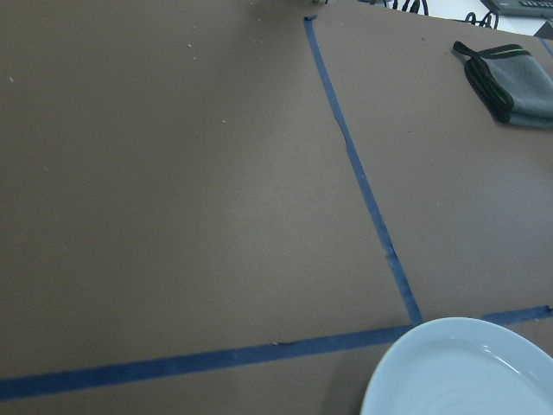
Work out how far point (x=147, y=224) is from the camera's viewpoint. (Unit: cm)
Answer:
28.9 cm.
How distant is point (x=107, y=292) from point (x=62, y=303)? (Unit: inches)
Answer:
1.0 in.
